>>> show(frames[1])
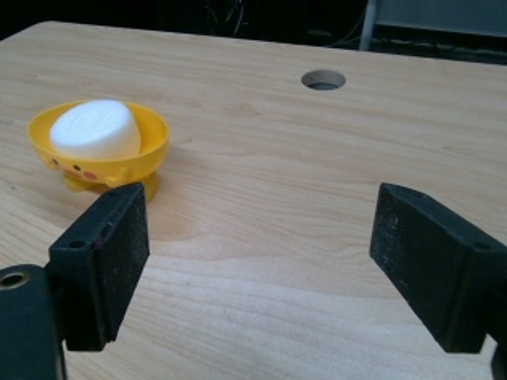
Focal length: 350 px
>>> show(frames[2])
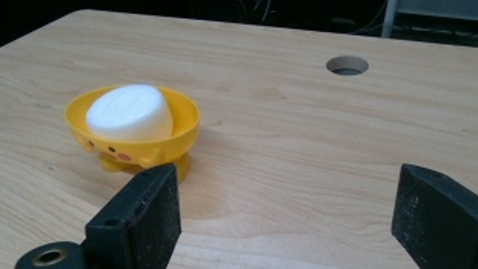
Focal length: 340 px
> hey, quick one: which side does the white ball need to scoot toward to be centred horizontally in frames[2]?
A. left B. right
B.
